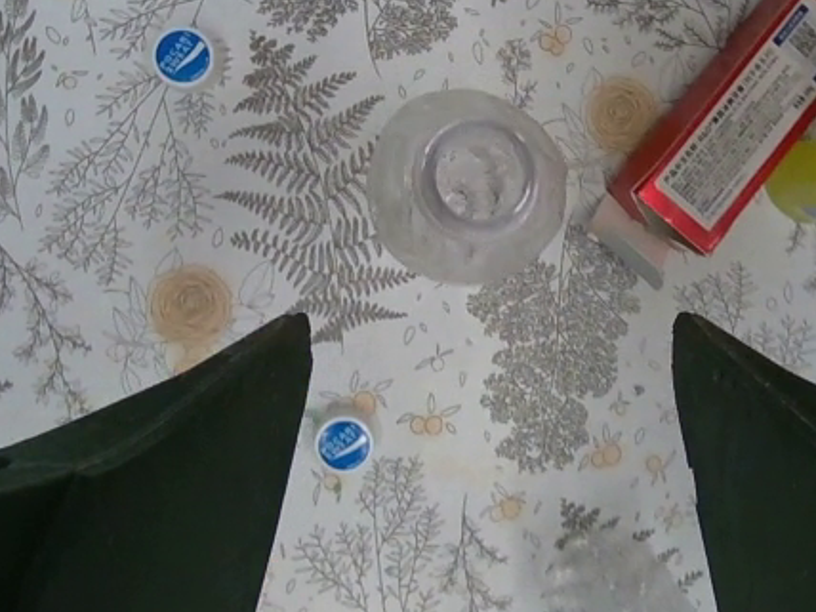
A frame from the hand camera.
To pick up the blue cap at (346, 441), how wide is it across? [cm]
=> 2.7
